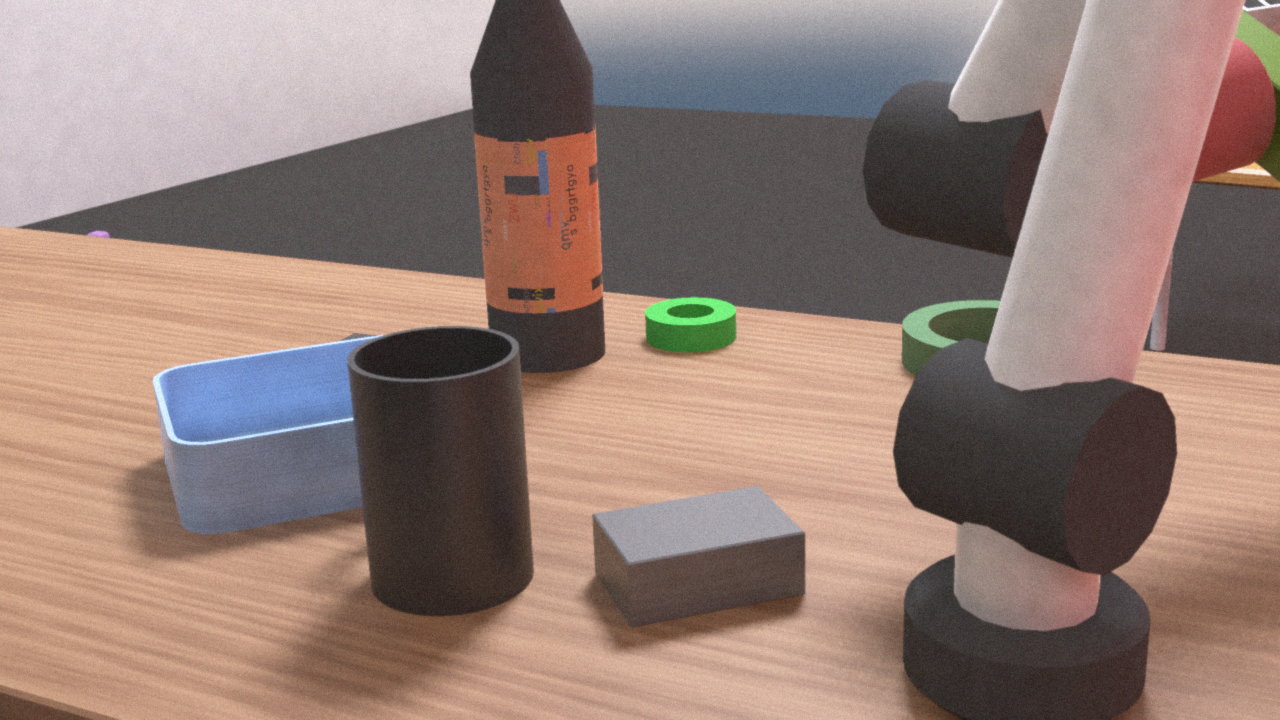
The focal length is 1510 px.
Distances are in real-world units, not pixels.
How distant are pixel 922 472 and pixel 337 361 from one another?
42.4 centimetres

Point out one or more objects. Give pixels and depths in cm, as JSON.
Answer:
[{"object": "mug", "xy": [442, 468], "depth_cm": 64.1}]

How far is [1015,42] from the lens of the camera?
0.619 m

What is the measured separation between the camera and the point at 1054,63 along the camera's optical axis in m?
0.614

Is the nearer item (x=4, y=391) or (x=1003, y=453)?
(x=1003, y=453)

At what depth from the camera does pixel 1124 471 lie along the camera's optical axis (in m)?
0.542

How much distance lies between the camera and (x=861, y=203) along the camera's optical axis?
426.4 cm

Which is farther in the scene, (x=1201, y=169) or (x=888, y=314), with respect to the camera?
(x=888, y=314)

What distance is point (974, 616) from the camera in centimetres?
57.7

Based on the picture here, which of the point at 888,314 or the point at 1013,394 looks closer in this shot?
the point at 1013,394

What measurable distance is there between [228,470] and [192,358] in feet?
0.959

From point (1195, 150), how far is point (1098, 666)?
0.191m

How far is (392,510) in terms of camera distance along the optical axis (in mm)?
653

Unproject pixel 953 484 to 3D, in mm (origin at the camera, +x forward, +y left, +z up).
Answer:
(559, -116, -46)

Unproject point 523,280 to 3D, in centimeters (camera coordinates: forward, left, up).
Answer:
(94.2, 7.3, 5.0)

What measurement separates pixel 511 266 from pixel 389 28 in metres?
4.821

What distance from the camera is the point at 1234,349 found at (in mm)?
2995

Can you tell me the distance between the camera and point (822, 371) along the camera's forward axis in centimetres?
94.5
